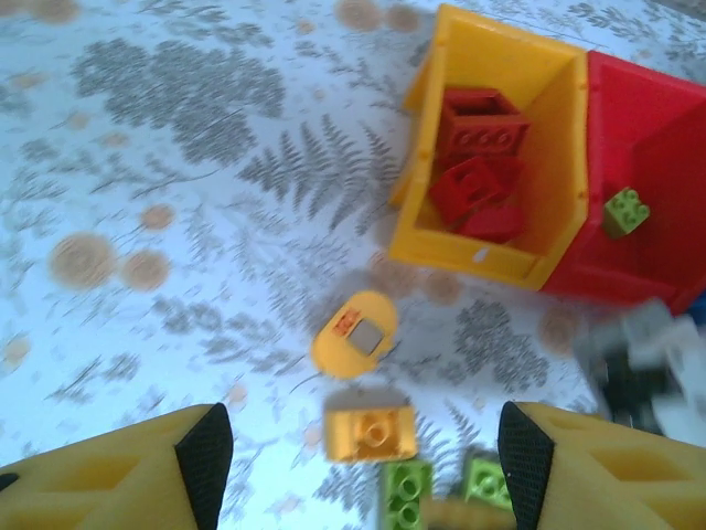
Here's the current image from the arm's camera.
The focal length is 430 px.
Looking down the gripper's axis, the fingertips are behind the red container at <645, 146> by thirty-three centimetres.
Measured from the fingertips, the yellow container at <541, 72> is thirty-four centimetres away.
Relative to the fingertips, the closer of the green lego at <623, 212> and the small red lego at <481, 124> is the small red lego.
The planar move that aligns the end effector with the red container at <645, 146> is twenty-six centimetres right and zero centimetres up.
